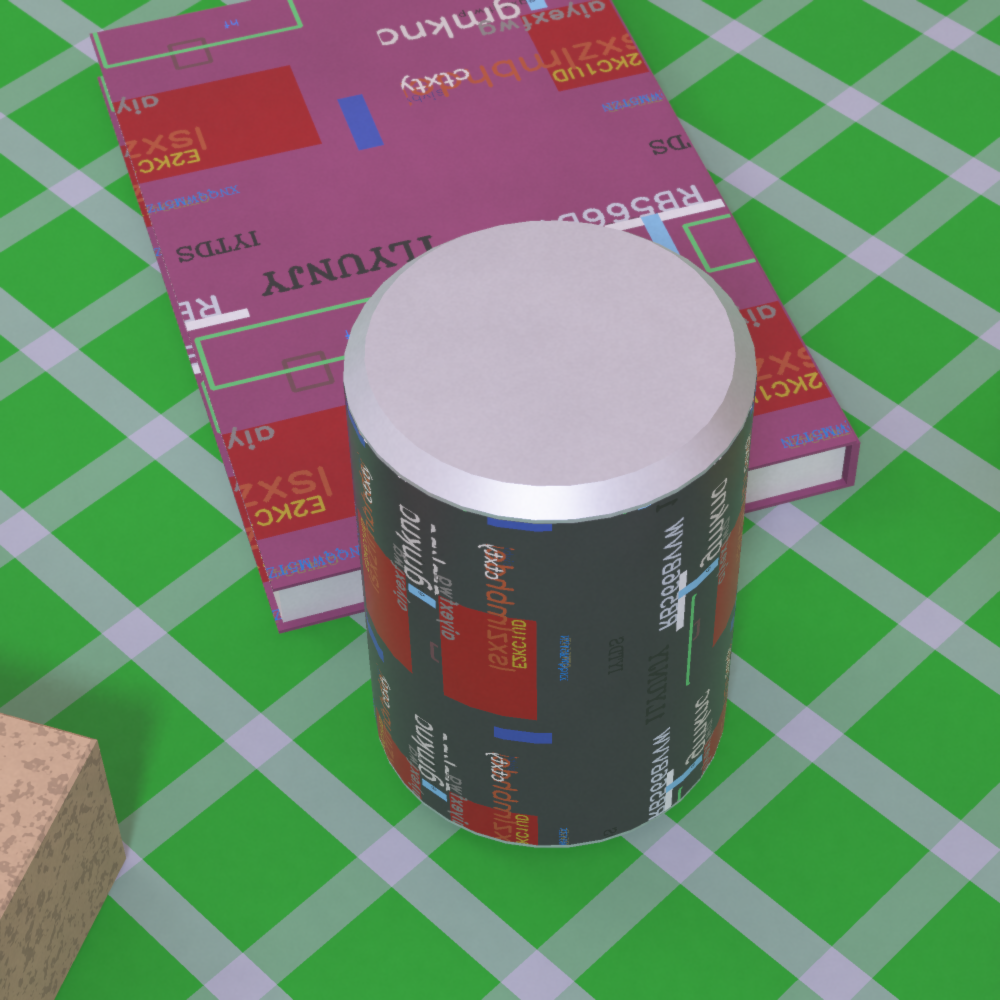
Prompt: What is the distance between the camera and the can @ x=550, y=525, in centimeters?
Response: 41.2

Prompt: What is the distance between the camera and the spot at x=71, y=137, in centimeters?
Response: 63.8

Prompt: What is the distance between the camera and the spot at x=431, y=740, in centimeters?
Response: 47.4

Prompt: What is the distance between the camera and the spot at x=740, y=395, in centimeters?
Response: 42.6

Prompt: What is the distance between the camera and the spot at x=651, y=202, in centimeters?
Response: 59.5

